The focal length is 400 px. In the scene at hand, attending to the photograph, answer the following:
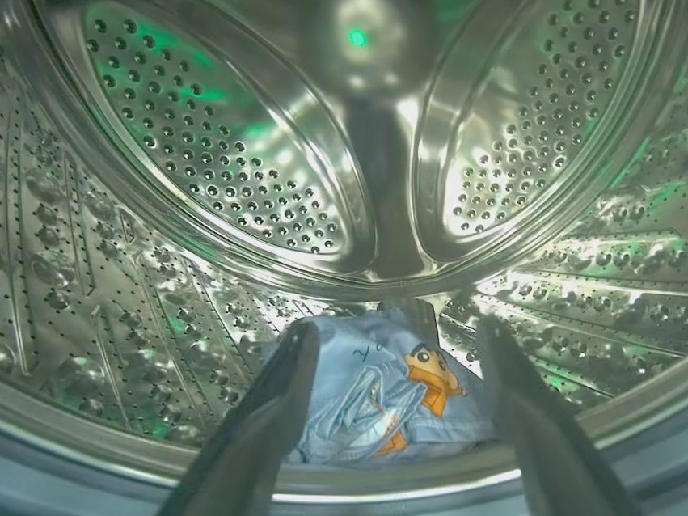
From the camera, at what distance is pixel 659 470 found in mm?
134

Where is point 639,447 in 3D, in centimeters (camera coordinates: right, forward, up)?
(11.8, 14.5, -7.7)

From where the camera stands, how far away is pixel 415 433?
239 mm

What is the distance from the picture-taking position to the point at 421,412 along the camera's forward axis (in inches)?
9.70

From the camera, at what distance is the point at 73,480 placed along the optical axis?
0.161 metres

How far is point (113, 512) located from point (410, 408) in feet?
0.499

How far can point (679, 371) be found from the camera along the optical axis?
0.472 feet

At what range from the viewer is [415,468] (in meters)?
0.204

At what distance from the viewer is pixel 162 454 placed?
18.6cm

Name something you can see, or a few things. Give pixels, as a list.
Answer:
- steel drum (214, 154)

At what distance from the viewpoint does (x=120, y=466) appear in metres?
0.174

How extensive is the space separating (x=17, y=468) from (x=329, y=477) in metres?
0.122

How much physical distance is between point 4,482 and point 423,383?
0.640 ft

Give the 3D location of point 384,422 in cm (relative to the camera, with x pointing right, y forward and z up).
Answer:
(2.4, 23.9, -9.8)
